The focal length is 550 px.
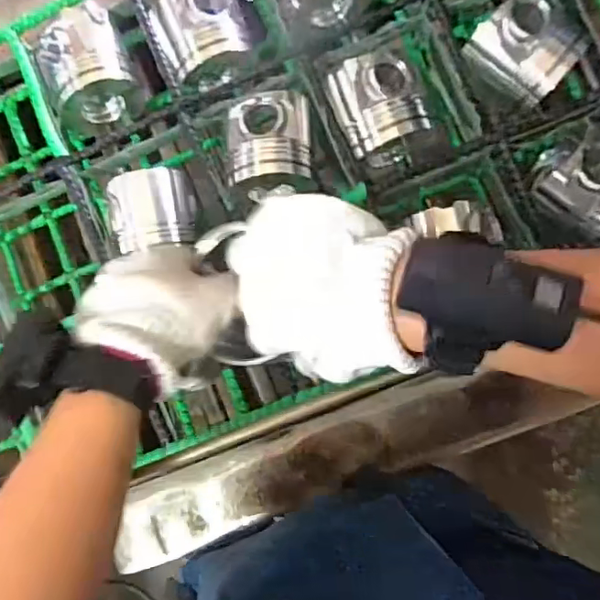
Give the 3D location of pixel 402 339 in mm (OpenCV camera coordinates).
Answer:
(49, 23, 284)

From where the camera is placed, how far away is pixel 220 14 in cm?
58.6

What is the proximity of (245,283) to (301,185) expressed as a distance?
0.271 meters

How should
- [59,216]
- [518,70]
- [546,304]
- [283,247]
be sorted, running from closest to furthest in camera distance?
[546,304]
[283,247]
[518,70]
[59,216]

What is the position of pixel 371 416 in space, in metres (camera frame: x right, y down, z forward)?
(0.069, 0.126, 0.567)

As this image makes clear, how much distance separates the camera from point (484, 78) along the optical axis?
1.916 feet

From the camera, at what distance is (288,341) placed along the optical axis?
31.9 cm

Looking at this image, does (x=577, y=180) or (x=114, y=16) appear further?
(x=114, y=16)

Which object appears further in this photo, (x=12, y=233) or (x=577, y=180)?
(x=12, y=233)

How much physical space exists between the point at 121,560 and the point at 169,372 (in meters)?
0.362

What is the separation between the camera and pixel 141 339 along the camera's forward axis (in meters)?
0.306

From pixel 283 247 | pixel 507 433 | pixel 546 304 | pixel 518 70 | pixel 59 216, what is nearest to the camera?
pixel 546 304

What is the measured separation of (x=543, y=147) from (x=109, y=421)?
0.550 meters

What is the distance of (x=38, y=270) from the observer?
0.661 m

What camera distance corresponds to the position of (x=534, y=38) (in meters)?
0.558

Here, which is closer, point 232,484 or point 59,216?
point 232,484

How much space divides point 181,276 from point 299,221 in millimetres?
86

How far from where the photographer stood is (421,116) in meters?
0.568

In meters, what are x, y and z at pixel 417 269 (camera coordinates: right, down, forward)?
(0.046, -0.010, 0.233)

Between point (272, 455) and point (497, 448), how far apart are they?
0.719ft

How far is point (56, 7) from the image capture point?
1.871ft

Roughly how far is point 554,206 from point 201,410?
0.416 metres

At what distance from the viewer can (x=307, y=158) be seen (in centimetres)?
56.9
